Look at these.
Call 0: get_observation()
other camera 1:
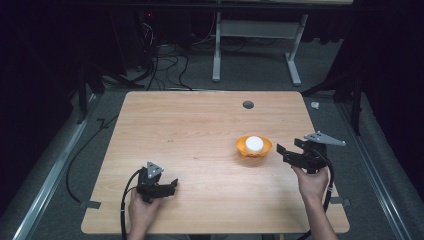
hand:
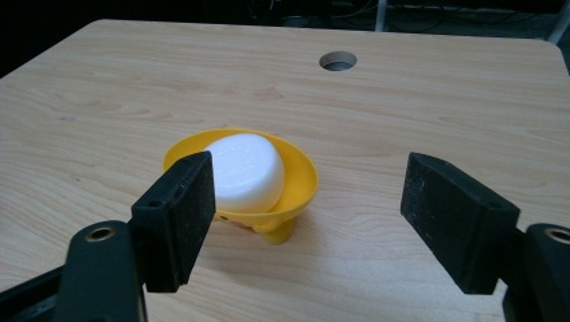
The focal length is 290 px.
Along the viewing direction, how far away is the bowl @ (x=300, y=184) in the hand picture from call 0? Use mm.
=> ~214 mm
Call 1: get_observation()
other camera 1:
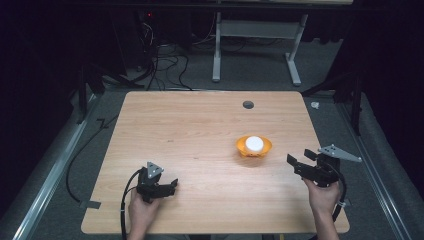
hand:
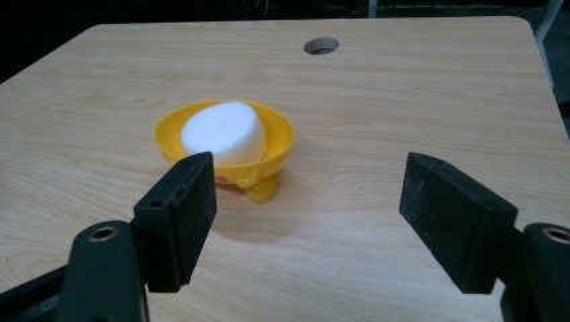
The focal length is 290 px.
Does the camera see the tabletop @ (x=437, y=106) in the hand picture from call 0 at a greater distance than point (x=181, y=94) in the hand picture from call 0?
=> nope
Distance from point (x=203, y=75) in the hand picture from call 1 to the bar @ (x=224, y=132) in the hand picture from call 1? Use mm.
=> ~228 mm
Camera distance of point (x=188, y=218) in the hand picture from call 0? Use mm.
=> ~77 mm
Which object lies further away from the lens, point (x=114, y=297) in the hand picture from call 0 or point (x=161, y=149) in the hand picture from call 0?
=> point (x=161, y=149) in the hand picture from call 0
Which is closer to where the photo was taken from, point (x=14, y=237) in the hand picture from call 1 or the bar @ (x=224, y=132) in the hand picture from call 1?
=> the bar @ (x=224, y=132) in the hand picture from call 1
